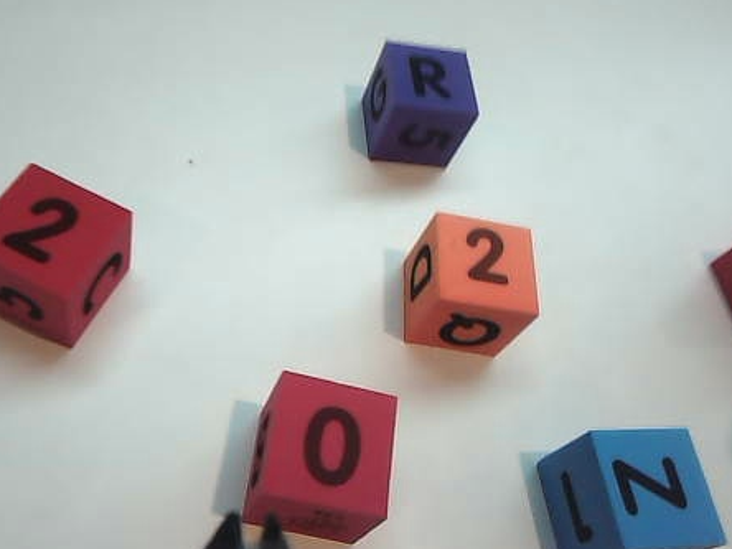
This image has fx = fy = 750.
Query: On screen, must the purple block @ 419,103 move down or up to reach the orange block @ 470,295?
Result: Down.
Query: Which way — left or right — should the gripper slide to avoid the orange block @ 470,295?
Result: Left.
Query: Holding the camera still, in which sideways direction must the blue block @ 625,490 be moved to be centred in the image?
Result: Left.
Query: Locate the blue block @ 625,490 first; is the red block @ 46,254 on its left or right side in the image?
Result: Left.
